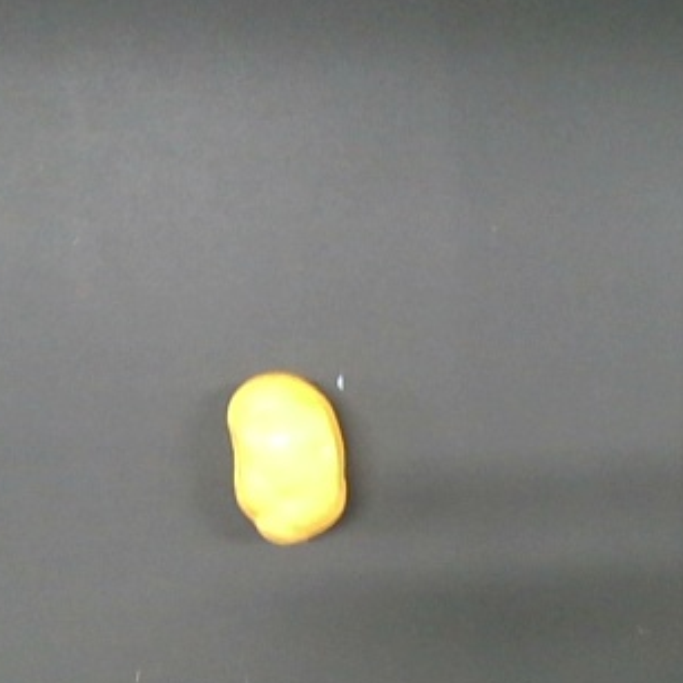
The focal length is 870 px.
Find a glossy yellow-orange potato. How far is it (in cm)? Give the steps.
Location: (286, 445)
Endpoints: (279, 374), (296, 541)
Apparent size = √((296 - 279)² + (541 - 374)²) = 168 px
Physical size ≈ 9.2 cm
Distance = focal length · physical size / apparent size = 870 · 9.2 / 168 = 47.6 cm
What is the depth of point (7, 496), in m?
0.518
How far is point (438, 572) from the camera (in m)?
0.519
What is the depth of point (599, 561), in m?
0.516
